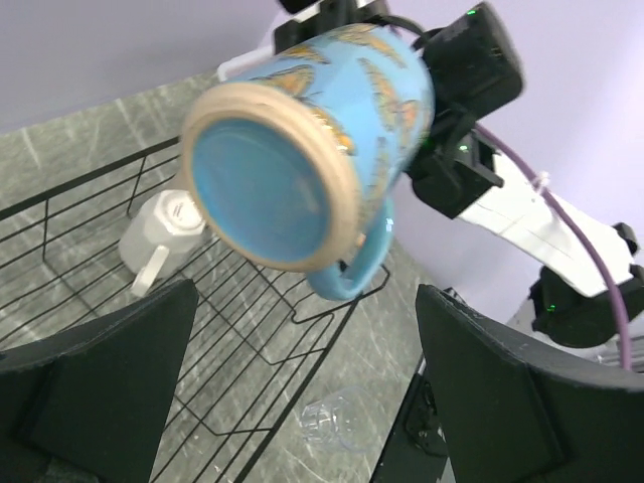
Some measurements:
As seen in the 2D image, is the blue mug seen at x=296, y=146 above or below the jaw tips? above
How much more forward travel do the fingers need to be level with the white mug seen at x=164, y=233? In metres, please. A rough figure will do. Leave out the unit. 0.20
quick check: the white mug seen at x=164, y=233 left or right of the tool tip left
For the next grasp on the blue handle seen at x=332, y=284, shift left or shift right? right
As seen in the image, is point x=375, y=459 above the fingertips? no
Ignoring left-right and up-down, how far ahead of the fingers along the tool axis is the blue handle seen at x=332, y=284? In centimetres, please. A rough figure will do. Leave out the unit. 3
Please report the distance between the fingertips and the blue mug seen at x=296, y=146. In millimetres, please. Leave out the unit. 53
